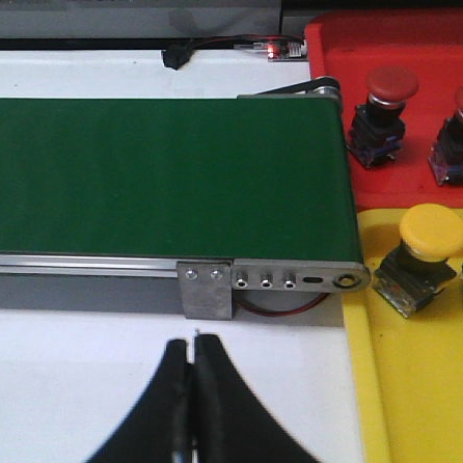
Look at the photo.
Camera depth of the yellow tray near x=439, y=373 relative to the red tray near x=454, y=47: closer.
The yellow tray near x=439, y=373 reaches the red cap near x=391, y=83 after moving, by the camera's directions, 0.7 cm to the left, 20.0 cm up and 5.7 cm forward.
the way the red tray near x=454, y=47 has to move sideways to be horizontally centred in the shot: left.
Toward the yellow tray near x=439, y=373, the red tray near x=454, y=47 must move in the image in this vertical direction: down.
